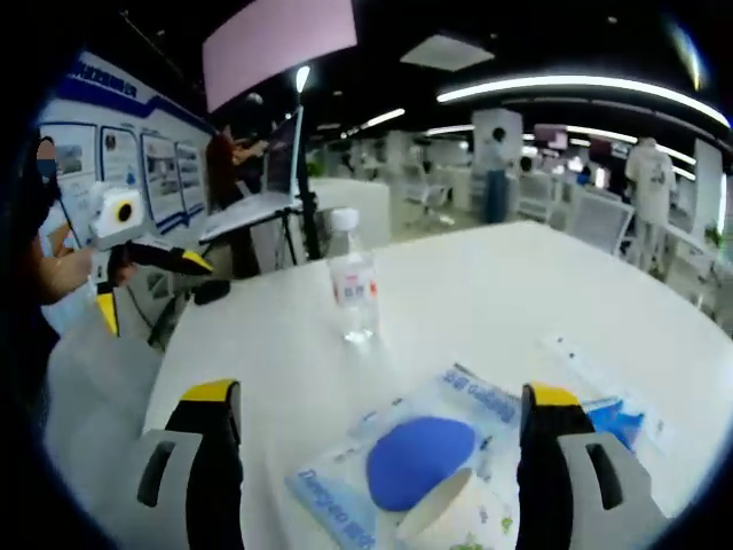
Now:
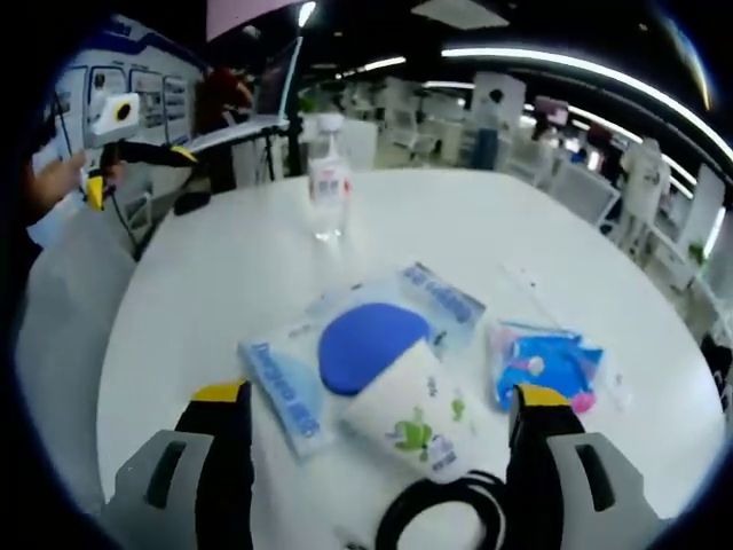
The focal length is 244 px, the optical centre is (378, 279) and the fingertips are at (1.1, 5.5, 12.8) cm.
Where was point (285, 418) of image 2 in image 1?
[341, 538]
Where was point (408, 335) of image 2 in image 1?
[455, 448]
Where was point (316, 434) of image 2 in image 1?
[373, 548]
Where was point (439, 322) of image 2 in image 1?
[484, 426]
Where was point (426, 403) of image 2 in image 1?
[478, 529]
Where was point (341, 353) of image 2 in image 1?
[391, 476]
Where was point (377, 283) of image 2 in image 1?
[417, 394]
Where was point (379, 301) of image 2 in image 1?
[422, 415]
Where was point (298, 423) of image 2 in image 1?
[354, 540]
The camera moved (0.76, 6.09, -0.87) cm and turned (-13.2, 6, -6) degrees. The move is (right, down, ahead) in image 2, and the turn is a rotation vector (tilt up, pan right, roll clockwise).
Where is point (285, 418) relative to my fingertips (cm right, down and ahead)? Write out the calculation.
In image 1: (341, 538)
Lens distortion: too large to triangulate
Depth ≈ 13.8 cm
Right of the camera ≈ -6.3 cm
Down from the camera ≈ 9.5 cm
From the fingertips = (right, down, depth) − fingertips = (-6.3, 9.5, 13.8) − (1.1, 5.5, 12.8) = (-7.4, 4.0, 1.0) cm
Between the fingers? no
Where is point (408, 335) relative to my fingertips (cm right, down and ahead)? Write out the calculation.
In image 1: (455, 448)
Lens distortion: too large to triangulate
Depth ≈ 21.6 cm
Right of the camera = (x − centre x) × depth / focal length = (408 − 378) × 21.6 / 244 = 2.7 cm
Down from the camera = (y − centre y) × depth / focal length = (335 − 279) × 21.6 / 244 = 5.0 cm
From the fingertips = (right, down, depth) − fingertips = (2.7, 5.0, 21.6) − (1.1, 5.5, 12.8) = (1.6, -0.5, 8.8) cm
Between the fingers? no
